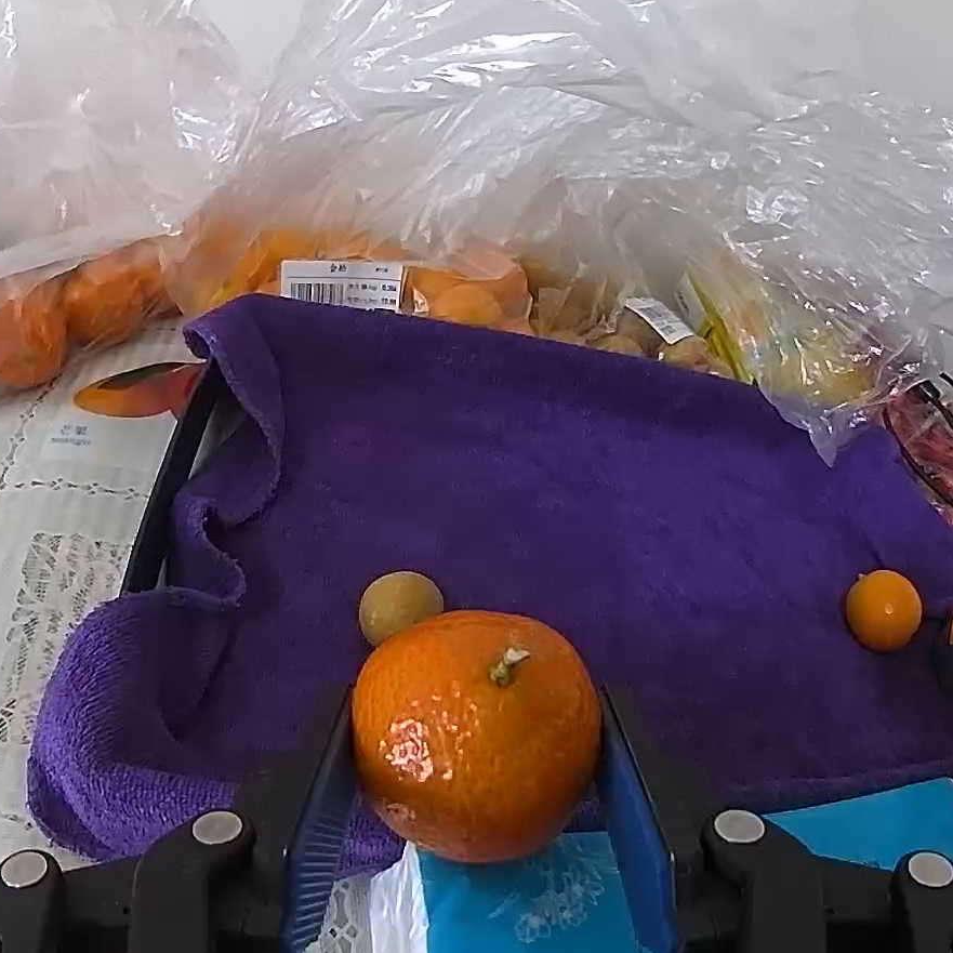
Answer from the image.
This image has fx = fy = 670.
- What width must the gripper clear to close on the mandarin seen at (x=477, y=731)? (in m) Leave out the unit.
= 0.038
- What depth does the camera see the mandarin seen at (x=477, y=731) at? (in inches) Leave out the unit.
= 3.6
